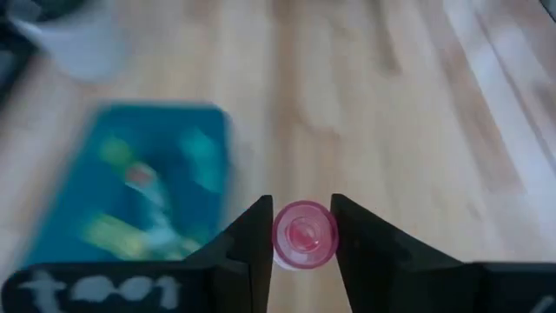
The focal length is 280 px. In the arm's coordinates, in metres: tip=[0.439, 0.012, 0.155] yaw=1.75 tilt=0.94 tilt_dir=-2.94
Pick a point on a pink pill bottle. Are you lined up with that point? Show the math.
Pink pill bottle: pixel (304, 235)
Where the gripper would land if it went straight down: (298, 283)
Gap right in the picture ~ -0.003 m
Gap up in the picture ~ -0.015 m, after correcting for the viewing angle (in raw pixels, the point is above the landing spot)
Picture right, in the arm's axes = (cos(yaw), sin(yaw)) = (cos(1.75), sin(1.75)) = (-0.178, 0.984)
Picture up, in the arm's axes = (-sin(yaw), cos(yaw)) = (-0.984, -0.178)
Move = gap right * picture right + gap up * picture up = -0.003 * (-0.178, 0.984) + (-0.015) * (-0.984, -0.178) = (0.015, 0.000) m
New position = tip + move = (0.439, 0.012) + (0.015, 0.000) = (0.454, 0.012) m
Length of the move = sqrt(0.015**2 + 0.000**2) = 0.015 m
Lined up (within 0.02 m)? 0.015 < 0.02, so yes
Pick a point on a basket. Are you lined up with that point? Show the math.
Basket: pixel (61, 218)
Where the gripper would land if it went straight down: (298, 283)
Gap right in the picture ~ -0.182 m
Gap up in the picture ~ 0.036 m
Picture right, in the arm's axes = (cos(yaw), sin(yaw)) = (cos(1.75), sin(1.75)) = (-0.178, 0.984)
Picture up, in the arm's axes = (-sin(yaw), cos(yaw)) = (-0.984, -0.178)
Move = gap right * picture right + gap up * picture up = -0.182 * (-0.178, 0.984) + 0.036 * (-0.984, -0.178) = (-0.003, -0.185) m
New position = tip + move = (0.439, 0.012) + (-0.003, -0.185) = (0.436, -0.173) m
Length of the move = sqrt((-0.003)**2 + (-0.185)**2) = 0.185 m
Lined up (within 0.02 m)? 0.185 >= 0.02, so no
